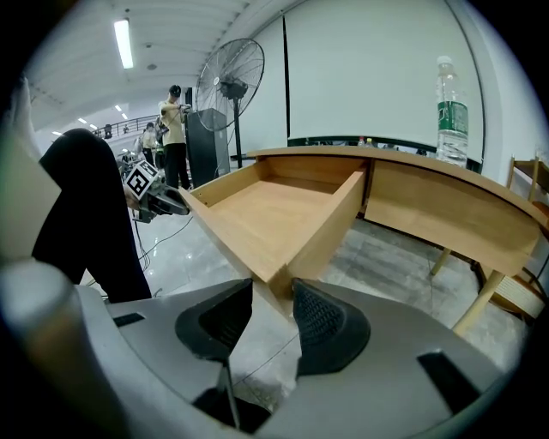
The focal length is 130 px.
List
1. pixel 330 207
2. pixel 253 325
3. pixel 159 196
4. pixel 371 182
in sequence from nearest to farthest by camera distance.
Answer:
1. pixel 330 207
2. pixel 371 182
3. pixel 159 196
4. pixel 253 325

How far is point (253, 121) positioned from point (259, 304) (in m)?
2.096

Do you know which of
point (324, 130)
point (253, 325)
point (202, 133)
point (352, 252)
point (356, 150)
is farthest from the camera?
point (202, 133)

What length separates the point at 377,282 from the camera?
1.329 ft

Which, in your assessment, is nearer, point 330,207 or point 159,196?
point 330,207

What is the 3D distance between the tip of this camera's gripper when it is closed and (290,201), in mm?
159

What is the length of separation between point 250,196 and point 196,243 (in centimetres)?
59.2

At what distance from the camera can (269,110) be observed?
133.7 cm

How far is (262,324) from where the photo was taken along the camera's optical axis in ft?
1.116

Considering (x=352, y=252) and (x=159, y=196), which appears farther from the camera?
(x=352, y=252)

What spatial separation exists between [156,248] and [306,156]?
3.123ft

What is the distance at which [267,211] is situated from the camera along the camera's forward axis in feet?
0.739

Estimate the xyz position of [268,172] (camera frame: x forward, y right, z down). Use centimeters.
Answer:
(43.1, -2.0, -15.5)

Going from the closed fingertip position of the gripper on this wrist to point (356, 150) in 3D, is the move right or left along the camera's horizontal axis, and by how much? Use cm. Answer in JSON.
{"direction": "right", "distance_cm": 14.0}

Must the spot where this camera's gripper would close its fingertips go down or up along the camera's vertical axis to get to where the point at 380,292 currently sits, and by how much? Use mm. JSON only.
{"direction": "down", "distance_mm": 226}

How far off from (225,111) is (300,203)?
2.842 meters

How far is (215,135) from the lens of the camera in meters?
1.247

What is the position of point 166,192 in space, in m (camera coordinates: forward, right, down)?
(0.310, -0.313, -0.074)

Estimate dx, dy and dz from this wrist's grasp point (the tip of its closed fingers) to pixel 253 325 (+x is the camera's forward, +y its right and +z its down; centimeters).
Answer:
(23.1, -6.0, 28.5)

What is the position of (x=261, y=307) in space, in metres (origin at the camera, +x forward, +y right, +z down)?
(0.389, -0.046, 0.304)

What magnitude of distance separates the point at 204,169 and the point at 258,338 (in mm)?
1647

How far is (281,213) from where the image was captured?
0.208 metres

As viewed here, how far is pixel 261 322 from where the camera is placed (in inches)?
13.57

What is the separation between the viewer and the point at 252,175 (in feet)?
1.289

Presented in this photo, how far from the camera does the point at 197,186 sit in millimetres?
1492

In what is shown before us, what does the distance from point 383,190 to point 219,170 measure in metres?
1.597

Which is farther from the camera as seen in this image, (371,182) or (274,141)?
(274,141)
